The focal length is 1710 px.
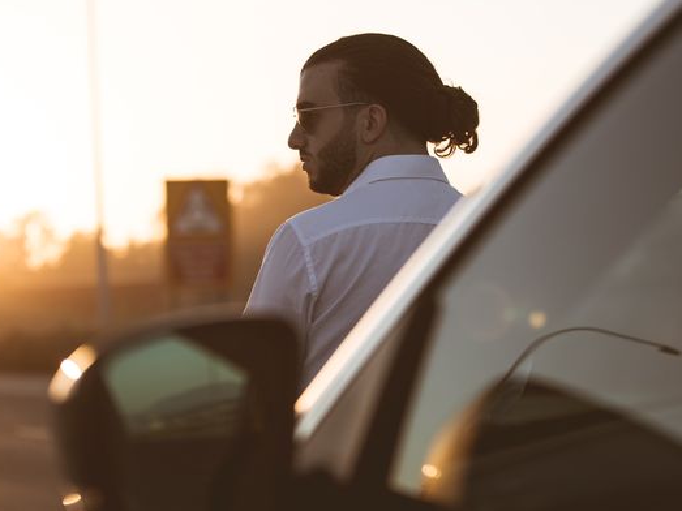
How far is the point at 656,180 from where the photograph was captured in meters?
1.57

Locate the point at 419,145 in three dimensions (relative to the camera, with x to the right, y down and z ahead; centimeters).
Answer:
(16, -23, 357)

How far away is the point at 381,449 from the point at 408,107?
198 centimetres

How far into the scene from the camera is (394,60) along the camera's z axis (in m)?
3.50

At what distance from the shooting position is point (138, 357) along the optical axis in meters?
1.80

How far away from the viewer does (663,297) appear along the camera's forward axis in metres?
1.54

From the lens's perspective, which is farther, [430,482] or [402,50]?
[402,50]

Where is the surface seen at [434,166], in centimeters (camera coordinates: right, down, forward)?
(19, -18, 349)

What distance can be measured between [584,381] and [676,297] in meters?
0.36

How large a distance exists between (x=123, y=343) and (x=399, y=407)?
301 mm

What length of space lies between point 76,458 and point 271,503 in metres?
0.20

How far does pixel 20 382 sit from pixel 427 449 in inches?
1545

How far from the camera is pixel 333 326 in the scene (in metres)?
3.17

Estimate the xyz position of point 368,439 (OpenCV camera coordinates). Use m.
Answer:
(0.03, 0.18, 1.65)

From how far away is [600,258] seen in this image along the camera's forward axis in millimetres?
1584

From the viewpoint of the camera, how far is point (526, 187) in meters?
1.58

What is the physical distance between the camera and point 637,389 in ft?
5.65

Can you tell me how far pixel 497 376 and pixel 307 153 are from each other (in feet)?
5.90

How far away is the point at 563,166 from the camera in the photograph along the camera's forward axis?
61.2 inches

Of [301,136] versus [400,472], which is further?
[301,136]
